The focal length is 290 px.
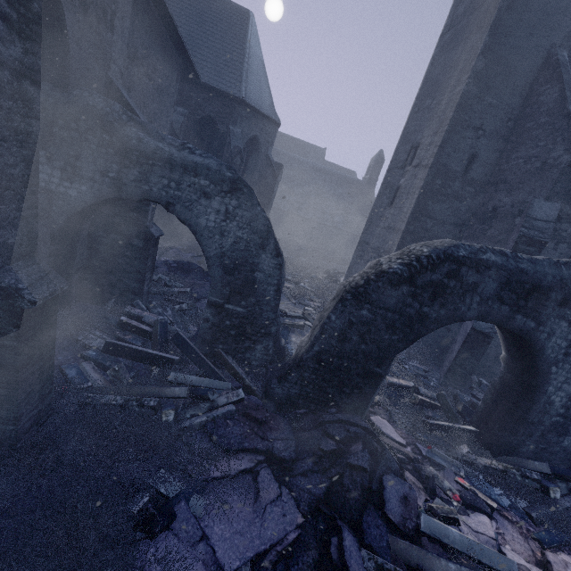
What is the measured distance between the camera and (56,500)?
9.83 feet

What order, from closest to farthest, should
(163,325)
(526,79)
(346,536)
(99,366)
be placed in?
(346,536) → (99,366) → (163,325) → (526,79)

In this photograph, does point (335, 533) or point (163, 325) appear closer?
point (335, 533)

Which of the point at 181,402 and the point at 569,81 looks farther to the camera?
the point at 569,81

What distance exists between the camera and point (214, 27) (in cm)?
1407

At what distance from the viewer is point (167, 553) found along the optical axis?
2814mm

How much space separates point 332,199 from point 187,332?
94.5 feet

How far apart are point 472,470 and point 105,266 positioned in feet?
29.3

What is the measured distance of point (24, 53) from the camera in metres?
2.39

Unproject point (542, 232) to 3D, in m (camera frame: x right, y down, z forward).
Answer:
(6.97, -1.44, 7.73)

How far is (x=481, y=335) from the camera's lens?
326 inches

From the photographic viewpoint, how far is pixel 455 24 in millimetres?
10844

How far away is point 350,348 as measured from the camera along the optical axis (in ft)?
16.0

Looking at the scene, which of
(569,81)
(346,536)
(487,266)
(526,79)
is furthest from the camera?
(526,79)

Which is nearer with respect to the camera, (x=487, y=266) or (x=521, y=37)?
(x=487, y=266)

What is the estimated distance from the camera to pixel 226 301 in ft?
18.4

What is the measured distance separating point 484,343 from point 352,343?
576 centimetres

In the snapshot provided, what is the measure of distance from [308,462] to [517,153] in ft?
38.4

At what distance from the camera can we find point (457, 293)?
4.66m

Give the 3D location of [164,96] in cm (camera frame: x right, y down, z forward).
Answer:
(-425, -664, 1004)

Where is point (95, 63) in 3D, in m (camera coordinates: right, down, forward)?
(-3.42, -3.98, 5.12)

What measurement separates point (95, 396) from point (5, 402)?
1247 millimetres

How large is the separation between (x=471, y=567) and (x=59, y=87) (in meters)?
8.86
